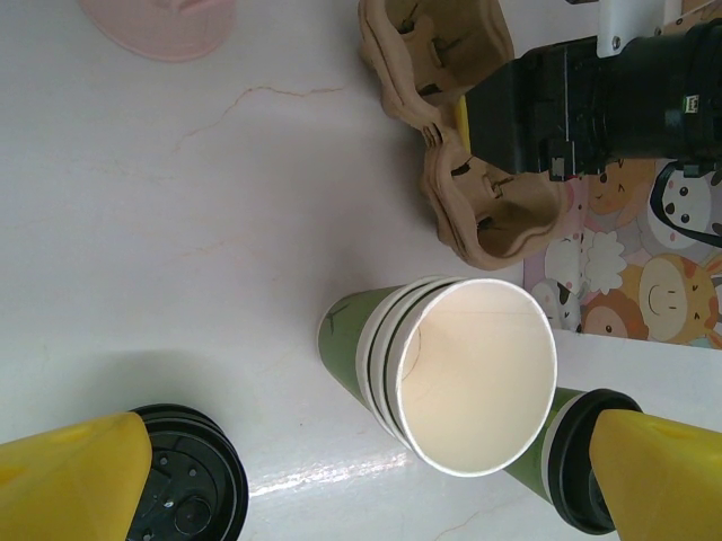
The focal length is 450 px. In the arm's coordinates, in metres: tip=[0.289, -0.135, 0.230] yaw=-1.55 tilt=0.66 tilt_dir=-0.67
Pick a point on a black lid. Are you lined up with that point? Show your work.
Black lid: pixel (194, 500)
Where the gripper would land, going straight down: (221, 340)
Offset right in the picture ≈ -0.019 m
Offset up in the picture ≈ -0.085 m
Picture right, in the arm's axes = (cos(yaw), sin(yaw)) = (cos(-1.55), sin(-1.55)) = (0.021, -1.000)
Picture up, in the arm's axes = (-sin(yaw), cos(yaw)) = (1.000, 0.021)
Move = offset right · picture right + offset up · picture up = -0.019 · (0.021, -1.000) + (-0.085) · (1.000, 0.021) = (-0.085, 0.017) m
New position = tip + move = (0.289, -0.135) + (-0.085, 0.017) = (0.204, -0.118) m
Distance to move = √((-0.085)² + 0.017²) = 0.087 m
Lined up (within 0.02 m)? 0.087 ≥ 0.02, so no
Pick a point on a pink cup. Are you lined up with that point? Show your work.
Pink cup: pixel (174, 30)
Where the gripper would land, going straight down: (221, 340)
Offset right in the picture ≈ -0.031 m
Offset up in the picture ≈ 0.191 m
Picture right, in the arm's axes = (cos(yaw), sin(yaw)) = (cos(-1.55), sin(-1.55)) = (0.021, -1.000)
Picture up, in the arm's axes = (-sin(yaw), cos(yaw)) = (1.000, 0.021)
Move = offset right · picture right + offset up · picture up = -0.031 · (0.021, -1.000) + 0.191 · (1.000, 0.021) = (0.190, 0.035) m
New position = tip + move = (0.289, -0.135) + (0.190, 0.035) = (0.479, -0.100) m
Distance to move = √(0.190² + 0.035²) = 0.193 m
Lined up (within 0.02 m)? 0.193 ≥ 0.02, so no
